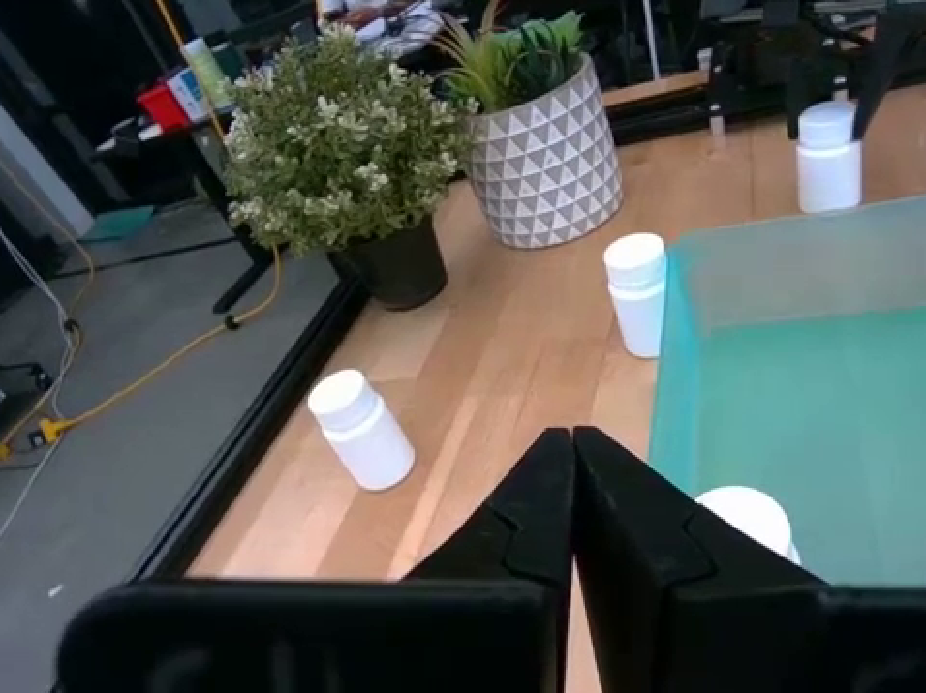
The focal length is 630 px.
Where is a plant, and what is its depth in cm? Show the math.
Position in the image: (345, 140)
Opposite edges: (226, 167), (454, 105)
Apparent size = sqrt((454 - 226)^2 + (167 - 105)^2) = 236 px
True size ≈ 17.4 cm
Distance from the camera = focal length * true size / apparent size = 630 * 17.4 / 236 = 46.4 cm
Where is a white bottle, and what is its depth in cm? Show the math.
Position in the image: (363, 432)
Opposite edges: (326, 377), (397, 483)
Apparent size = sqrt((397 - 326)^2 + (483 - 377)^2) = 128 px
True size ≈ 8.0 cm
Distance from the camera = focal length * true size / apparent size = 630 * 8.0 / 128 = 39.4 cm
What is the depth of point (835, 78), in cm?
44.0
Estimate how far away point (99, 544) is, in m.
1.999
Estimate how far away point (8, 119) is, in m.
4.025
